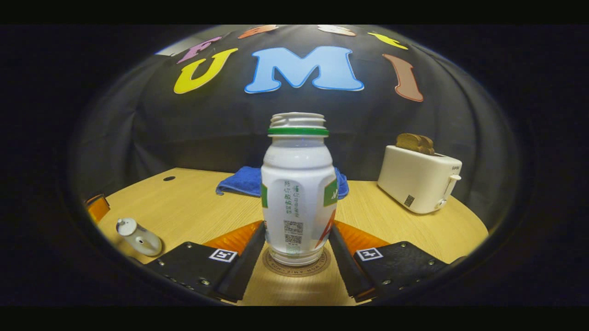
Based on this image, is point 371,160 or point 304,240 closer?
point 304,240

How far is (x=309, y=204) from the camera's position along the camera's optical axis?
9.6 centimetres

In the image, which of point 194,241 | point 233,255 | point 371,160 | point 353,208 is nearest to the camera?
point 233,255

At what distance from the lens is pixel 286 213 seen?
0.101 metres

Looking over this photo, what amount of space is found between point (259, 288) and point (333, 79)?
562 mm

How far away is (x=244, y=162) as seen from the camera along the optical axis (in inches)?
21.26

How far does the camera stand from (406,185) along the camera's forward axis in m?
0.268

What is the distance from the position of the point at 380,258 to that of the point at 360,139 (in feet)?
1.460

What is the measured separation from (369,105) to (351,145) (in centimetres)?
16.1

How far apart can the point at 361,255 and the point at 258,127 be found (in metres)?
0.492

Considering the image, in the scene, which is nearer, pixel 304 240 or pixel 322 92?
pixel 304 240

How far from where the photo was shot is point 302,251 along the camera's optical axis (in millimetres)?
117

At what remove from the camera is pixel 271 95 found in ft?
1.342

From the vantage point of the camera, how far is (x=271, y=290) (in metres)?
0.125

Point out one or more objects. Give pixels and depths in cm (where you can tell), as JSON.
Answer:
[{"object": "worktop", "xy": [207, 207]}, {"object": "uncapped water bottle", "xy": [298, 193]}, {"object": "white toaster", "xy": [418, 178], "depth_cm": 22.6}, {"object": "round coaster", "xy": [297, 268]}]

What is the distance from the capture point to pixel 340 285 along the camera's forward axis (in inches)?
4.98

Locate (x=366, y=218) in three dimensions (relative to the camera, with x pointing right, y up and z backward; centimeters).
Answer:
(15.1, -8.6, -26.8)

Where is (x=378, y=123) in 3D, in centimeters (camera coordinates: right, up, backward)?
(27.7, 20.3, -39.2)
